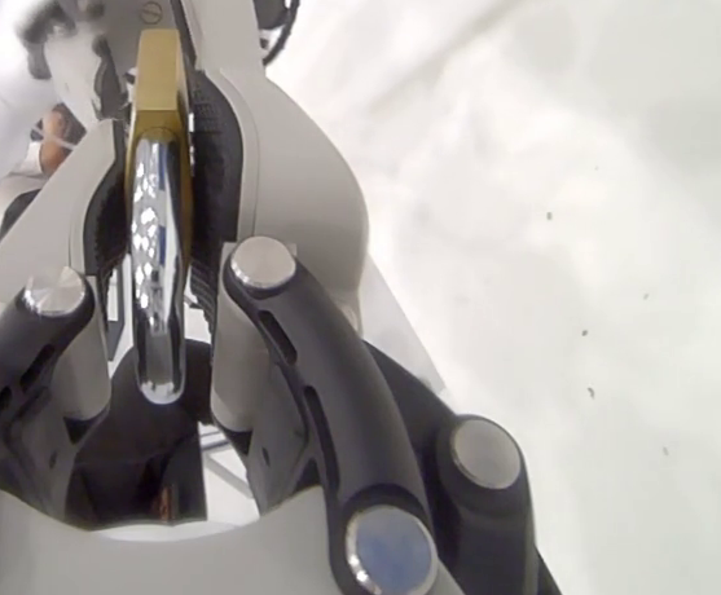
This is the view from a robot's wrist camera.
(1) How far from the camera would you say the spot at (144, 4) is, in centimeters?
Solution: about 18.6 cm
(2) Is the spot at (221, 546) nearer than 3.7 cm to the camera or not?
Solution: no
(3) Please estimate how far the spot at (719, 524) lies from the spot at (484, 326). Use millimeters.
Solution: about 116 mm
